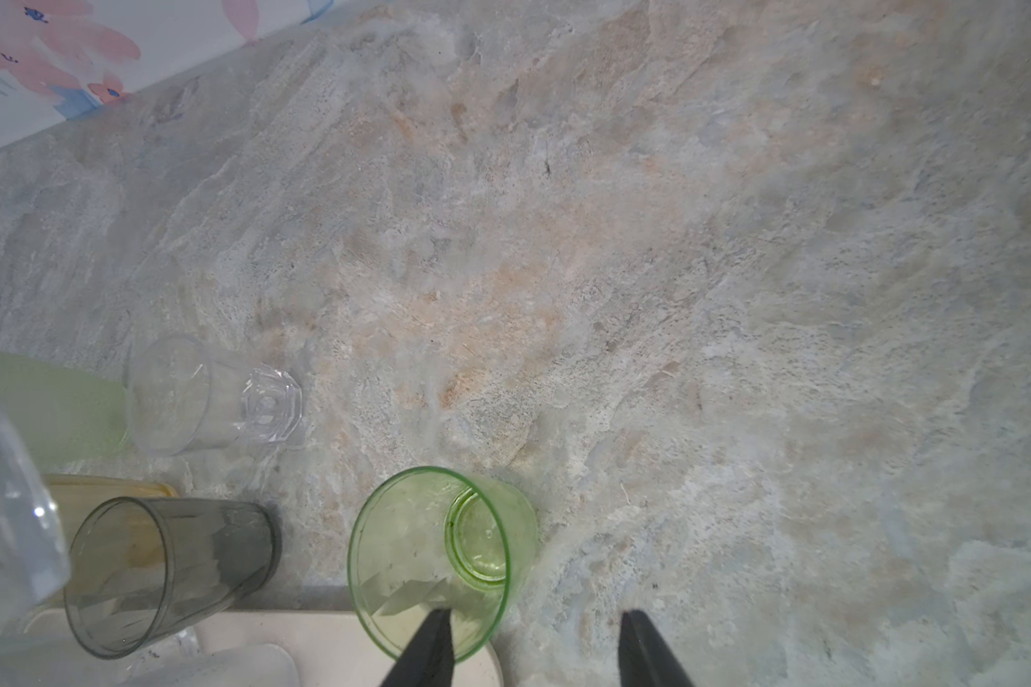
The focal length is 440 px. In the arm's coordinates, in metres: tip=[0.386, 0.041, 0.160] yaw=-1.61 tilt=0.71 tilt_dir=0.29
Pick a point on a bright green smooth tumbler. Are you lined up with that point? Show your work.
Bright green smooth tumbler: at (446, 530)
Spot straight below the gripper: (608, 539)
Offset right in the image ≈ -0.093 m
Offset up in the image ≈ 0.002 m
Image right, in the arm's axes = (cos(yaw), sin(yaw)) = (cos(-1.61), sin(-1.61)) = (-0.039, -0.999)
Image up, in the arm's axes = (-sin(yaw), cos(yaw)) = (0.999, -0.039)
Move = offset right × image right + offset up × image up = -0.093 × (-0.039, -0.999) + 0.002 × (0.999, -0.039) = (0.006, 0.093) m
Goal = tip + move = (0.386, 0.041) + (0.006, 0.093) = (0.392, 0.134) m
Distance to move = √(0.006² + 0.093²) = 0.093 m
Lined up (within 0.02 m)? 0.093 ≥ 0.02, so no
